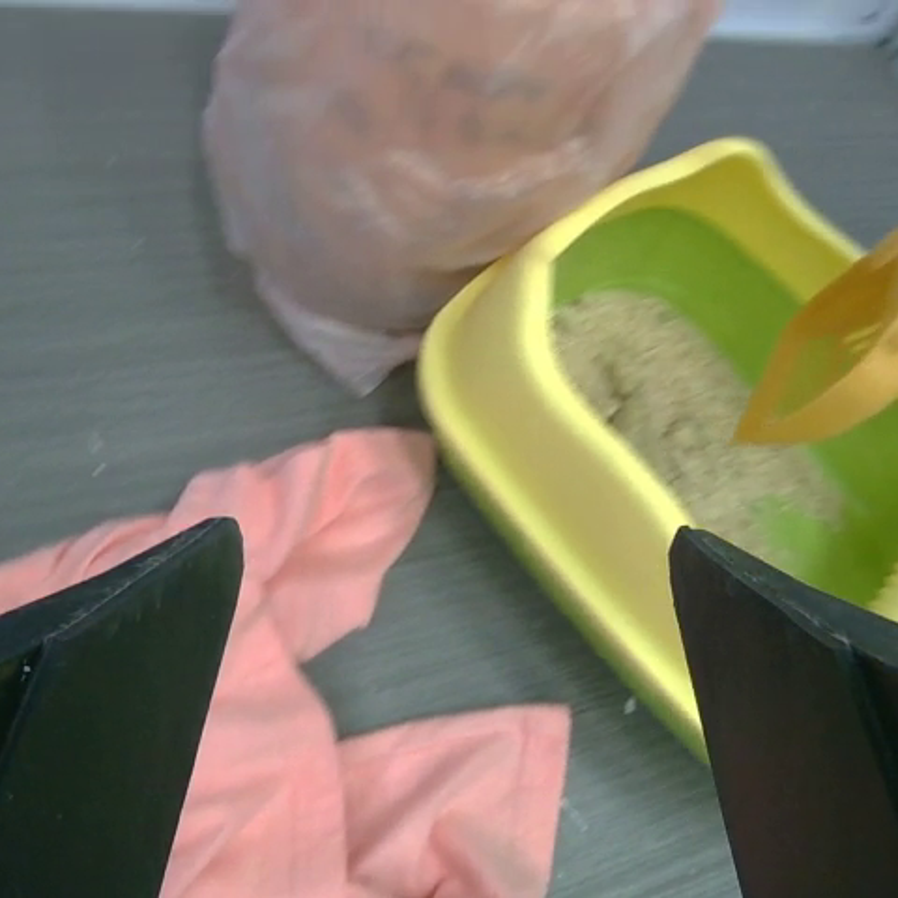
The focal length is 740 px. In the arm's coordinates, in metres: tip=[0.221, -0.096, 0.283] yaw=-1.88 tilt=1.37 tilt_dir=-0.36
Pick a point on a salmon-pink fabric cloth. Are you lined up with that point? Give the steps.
Salmon-pink fabric cloth: pixel (433, 809)
Where the gripper would land if lowered straight down: (330, 714)
Error right in the image ~ 0.053 m
Error up in the image ~ -0.045 m
Image right, in the arm's axes = (cos(yaw), sin(yaw)) = (cos(-1.88), sin(-1.88)) = (-0.304, -0.953)
Image up, in the arm's axes = (-sin(yaw), cos(yaw)) = (0.953, -0.304)
Move = error right * image right + error up * image up = 0.053 * (-0.304, -0.953) + (-0.045) * (0.953, -0.304) = (-0.059, -0.037) m
New position = tip + move = (0.221, -0.096) + (-0.059, -0.037) = (0.162, -0.133) m
Length of the move = sqrt((-0.059)**2 + (-0.037)**2) = 0.070 m
Lined up (within 0.02 m)? 0.070 >= 0.02, so no
